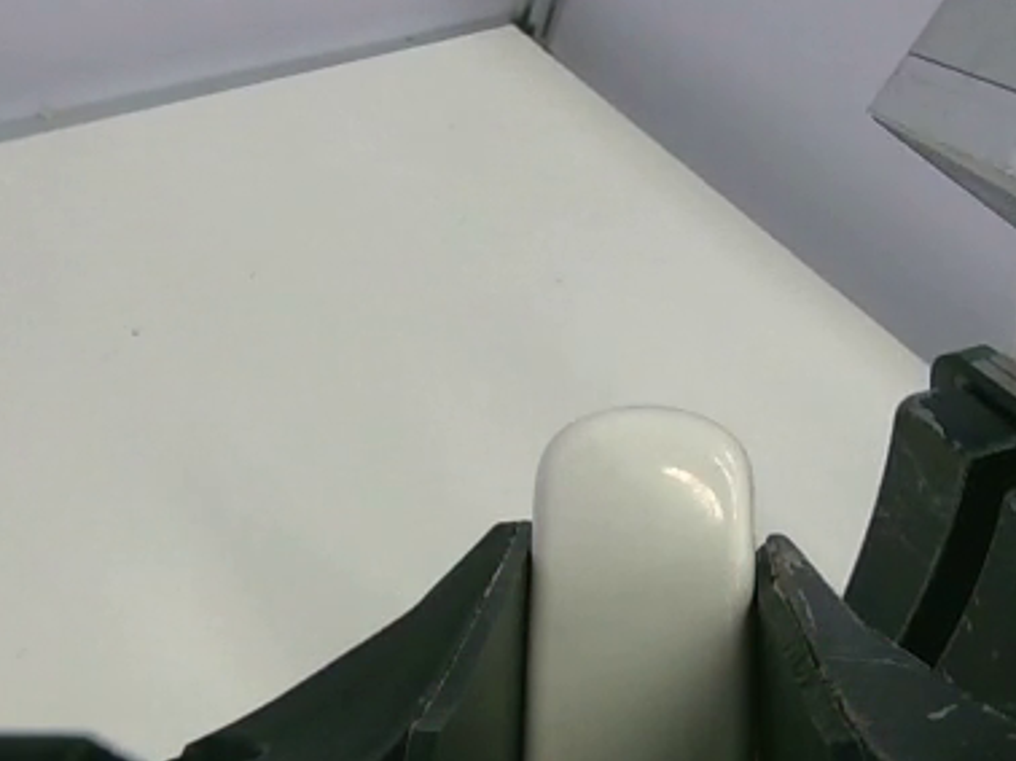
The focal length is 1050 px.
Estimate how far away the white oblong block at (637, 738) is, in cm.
12.1
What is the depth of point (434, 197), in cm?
70.1
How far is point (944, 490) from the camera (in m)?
0.15
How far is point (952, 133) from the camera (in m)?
0.13
